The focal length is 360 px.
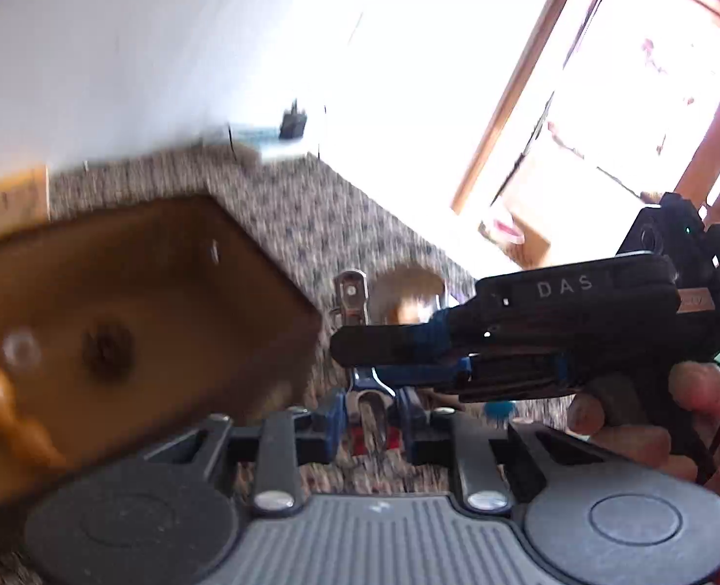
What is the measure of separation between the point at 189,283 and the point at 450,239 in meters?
0.477

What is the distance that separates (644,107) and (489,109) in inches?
30.92

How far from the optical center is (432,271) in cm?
35.7

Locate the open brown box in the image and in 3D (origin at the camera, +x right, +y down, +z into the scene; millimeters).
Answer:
(141,294), at (-226, 0, 329)

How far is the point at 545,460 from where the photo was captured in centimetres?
6.6

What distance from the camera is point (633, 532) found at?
3.9cm

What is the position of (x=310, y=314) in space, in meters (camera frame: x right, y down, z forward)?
(-0.033, 0.014, 0.237)

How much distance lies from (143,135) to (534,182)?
182.2 centimetres

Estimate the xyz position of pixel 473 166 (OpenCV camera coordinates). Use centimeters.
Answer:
(47.4, -53.7, 142.3)

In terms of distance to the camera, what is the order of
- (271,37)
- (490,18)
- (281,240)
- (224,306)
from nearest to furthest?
(224,306), (281,240), (271,37), (490,18)

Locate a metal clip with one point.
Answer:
[353, 301]

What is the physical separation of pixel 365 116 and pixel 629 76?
50.30 inches

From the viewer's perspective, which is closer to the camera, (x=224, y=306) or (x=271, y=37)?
(x=224, y=306)

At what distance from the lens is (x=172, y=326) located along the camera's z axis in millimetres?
313

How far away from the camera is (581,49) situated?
111.2cm

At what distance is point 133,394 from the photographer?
24.6cm

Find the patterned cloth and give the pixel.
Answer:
(322, 216)

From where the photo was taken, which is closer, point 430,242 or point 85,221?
point 85,221

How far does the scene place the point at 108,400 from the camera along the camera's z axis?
0.232 meters

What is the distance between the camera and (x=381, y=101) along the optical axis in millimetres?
890
